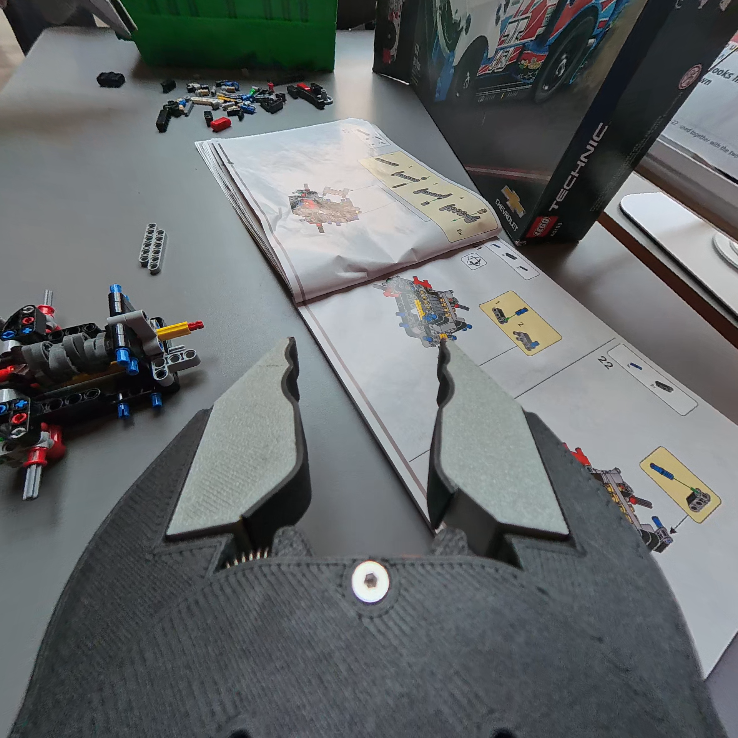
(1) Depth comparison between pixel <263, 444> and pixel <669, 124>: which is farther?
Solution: pixel <669, 124>
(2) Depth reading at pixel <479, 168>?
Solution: 12.6 inches
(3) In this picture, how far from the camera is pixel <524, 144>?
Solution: 10.0 inches
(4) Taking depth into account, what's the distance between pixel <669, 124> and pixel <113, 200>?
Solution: 17.8 inches
